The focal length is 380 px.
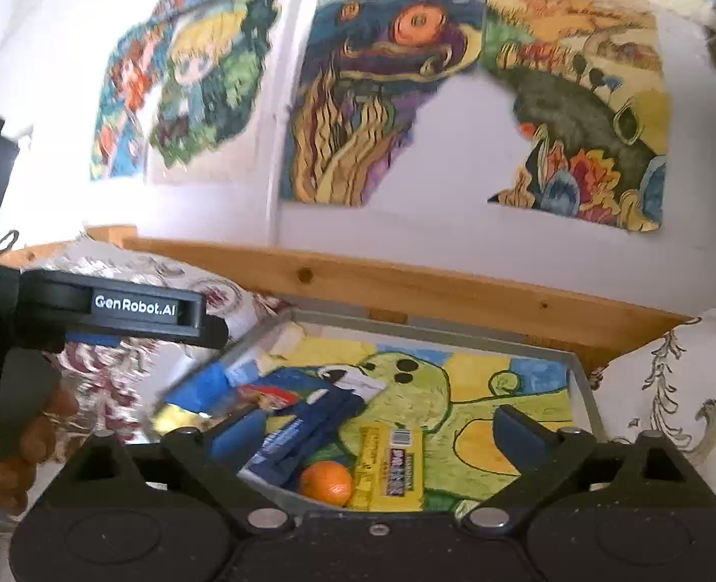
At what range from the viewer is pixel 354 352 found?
1.425 feet

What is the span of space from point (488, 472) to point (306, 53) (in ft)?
1.92

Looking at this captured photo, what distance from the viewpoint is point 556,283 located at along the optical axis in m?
0.44

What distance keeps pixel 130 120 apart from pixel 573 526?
0.88 meters

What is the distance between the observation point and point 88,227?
1.913 ft

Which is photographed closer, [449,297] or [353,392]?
[353,392]

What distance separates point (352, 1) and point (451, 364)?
1.779 ft

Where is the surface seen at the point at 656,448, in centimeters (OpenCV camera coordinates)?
(7.0, 3.6, 6.3)

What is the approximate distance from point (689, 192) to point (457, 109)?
34.1 centimetres

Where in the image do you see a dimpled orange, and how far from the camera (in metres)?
[325,482], 0.224 metres

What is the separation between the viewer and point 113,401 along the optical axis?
0.29 m

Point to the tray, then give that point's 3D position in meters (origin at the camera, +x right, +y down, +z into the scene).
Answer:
(580, 375), at (0.228, 0.084, 0.333)

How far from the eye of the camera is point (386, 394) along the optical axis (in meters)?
0.37

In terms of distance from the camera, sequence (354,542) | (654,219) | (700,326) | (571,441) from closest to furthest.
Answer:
(354,542), (571,441), (700,326), (654,219)

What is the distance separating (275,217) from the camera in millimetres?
549

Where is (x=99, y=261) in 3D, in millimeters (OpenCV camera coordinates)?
(-331, -43, 401)

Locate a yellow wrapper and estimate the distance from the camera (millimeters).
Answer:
(392, 467), 258 millimeters

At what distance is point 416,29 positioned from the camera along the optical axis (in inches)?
17.21

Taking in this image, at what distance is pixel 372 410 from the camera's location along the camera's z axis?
0.34m

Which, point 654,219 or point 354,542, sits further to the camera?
point 654,219
